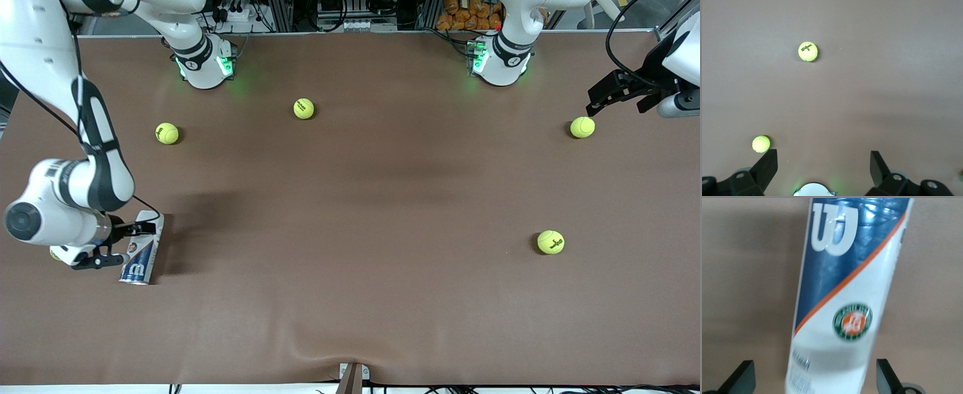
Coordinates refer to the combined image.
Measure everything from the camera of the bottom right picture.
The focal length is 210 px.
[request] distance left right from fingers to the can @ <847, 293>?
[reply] right 22 millimeters
